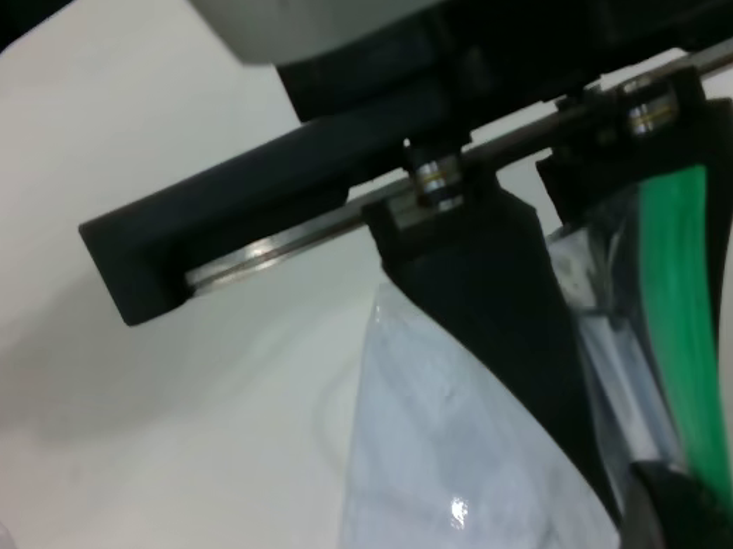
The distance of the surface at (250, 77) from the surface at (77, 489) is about 24.4 cm.
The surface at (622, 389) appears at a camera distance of 12.6 cm.
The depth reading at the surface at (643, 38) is 12.5 cm.
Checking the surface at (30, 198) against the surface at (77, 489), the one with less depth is the surface at (77, 489).
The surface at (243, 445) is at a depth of 37.6 cm.
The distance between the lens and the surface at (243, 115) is 48.6 cm.
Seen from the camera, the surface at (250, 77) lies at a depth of 49.8 cm.
